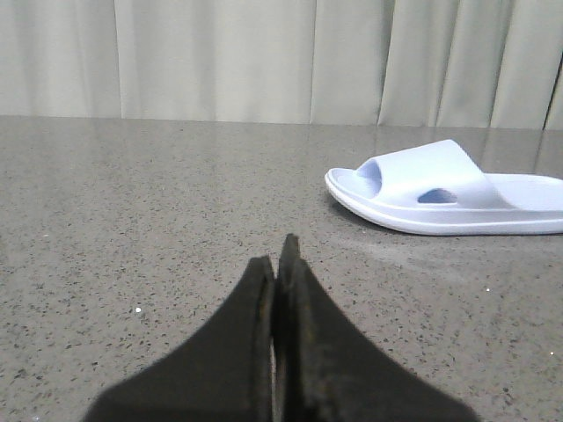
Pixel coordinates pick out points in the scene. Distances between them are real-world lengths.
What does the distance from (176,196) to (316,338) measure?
0.368 meters

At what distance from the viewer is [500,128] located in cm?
74.9

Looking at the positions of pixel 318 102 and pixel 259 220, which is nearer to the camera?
pixel 259 220

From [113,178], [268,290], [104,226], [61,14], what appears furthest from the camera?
[61,14]

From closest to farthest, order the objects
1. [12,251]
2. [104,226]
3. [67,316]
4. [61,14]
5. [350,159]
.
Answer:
[67,316] < [12,251] < [104,226] < [350,159] < [61,14]

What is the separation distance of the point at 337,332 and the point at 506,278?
0.269 metres

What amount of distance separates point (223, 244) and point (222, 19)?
46.8 cm

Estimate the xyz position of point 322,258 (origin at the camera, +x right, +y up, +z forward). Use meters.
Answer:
(0.030, -0.050, 0.321)

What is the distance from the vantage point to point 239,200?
421 millimetres

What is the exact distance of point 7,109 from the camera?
0.722 m

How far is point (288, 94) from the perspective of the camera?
72.4cm

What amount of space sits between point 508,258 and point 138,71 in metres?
0.602

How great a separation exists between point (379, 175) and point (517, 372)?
0.220 m

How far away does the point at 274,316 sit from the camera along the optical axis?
0.107 m

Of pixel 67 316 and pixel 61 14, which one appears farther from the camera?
pixel 61 14

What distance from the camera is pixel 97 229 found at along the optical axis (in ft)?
1.173

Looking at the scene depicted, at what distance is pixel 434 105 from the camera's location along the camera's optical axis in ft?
2.428

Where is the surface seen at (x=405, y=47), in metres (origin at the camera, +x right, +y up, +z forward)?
(0.195, 0.228, 0.689)

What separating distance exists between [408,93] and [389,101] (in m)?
0.034

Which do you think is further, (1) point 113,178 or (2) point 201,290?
(1) point 113,178

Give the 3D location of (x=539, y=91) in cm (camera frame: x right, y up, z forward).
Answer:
(43.3, 16.8, 73.2)

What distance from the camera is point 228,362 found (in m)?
0.067

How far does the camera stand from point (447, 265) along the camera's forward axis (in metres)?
0.317
